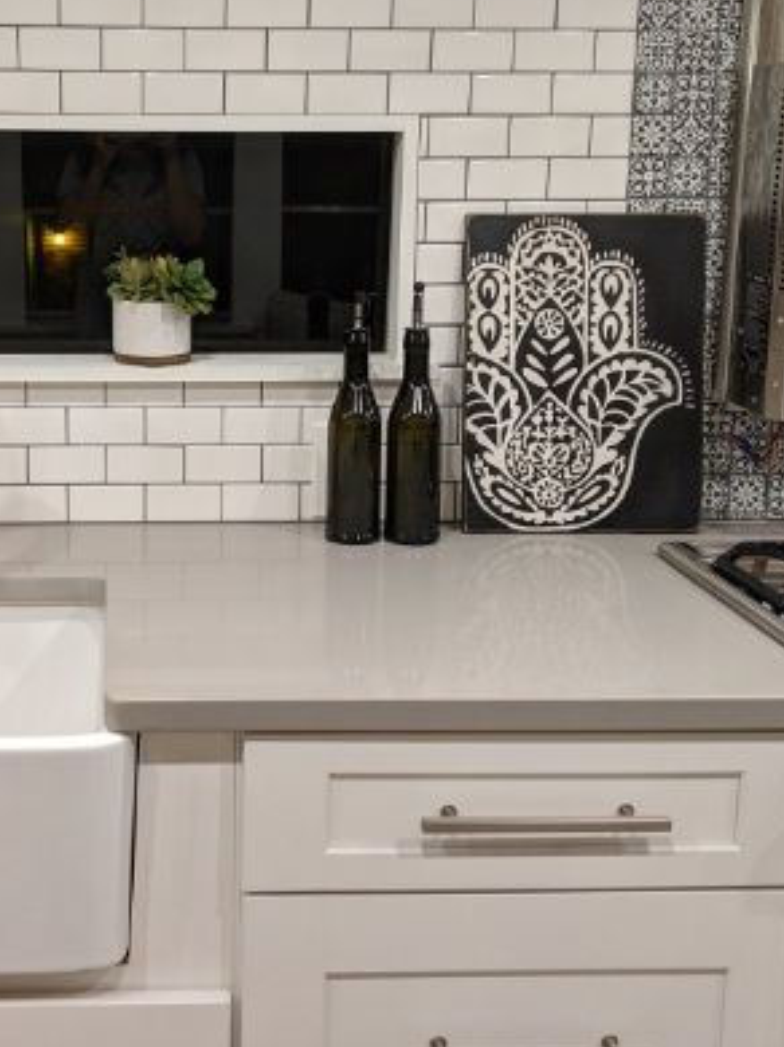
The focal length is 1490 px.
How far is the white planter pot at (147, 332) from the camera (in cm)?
220.1
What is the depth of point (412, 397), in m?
2.133
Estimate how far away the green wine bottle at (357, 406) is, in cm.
213.1
